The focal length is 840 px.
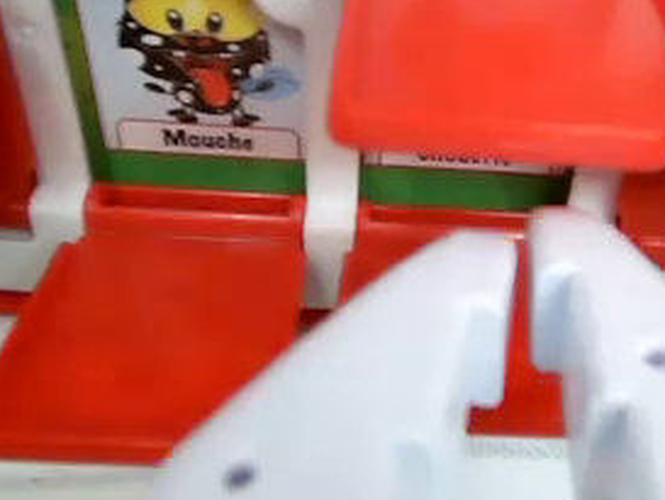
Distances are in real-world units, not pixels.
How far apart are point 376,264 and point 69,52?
1.65 inches

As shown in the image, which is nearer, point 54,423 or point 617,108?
point 617,108

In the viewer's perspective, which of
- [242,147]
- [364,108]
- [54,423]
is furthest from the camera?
[242,147]

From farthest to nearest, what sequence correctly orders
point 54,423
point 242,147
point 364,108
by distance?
point 242,147 → point 54,423 → point 364,108

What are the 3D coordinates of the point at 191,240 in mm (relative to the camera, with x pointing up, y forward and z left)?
(1, 104, 17)

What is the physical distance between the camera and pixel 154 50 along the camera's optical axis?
0.095 metres

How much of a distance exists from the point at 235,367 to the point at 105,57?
0.038 meters

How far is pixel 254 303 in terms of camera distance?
9.6cm

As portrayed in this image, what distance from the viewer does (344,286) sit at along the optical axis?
105 mm

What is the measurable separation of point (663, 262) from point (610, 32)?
4.7 cm

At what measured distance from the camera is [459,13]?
0.063m

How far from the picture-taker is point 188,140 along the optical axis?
0.104 metres

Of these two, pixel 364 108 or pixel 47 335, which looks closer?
pixel 364 108

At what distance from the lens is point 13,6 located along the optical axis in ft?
0.289

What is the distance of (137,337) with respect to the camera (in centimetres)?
9.2

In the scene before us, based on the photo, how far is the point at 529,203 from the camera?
0.344 feet

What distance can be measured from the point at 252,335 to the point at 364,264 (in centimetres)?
1.7

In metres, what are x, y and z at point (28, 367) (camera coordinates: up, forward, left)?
(-0.011, 0.088, 0.029)

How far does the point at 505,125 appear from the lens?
5.1 centimetres

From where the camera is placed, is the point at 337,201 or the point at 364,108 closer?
the point at 364,108

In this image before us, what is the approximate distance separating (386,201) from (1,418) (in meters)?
0.048

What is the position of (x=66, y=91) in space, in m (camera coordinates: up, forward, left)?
(0.018, 0.096, 0.029)
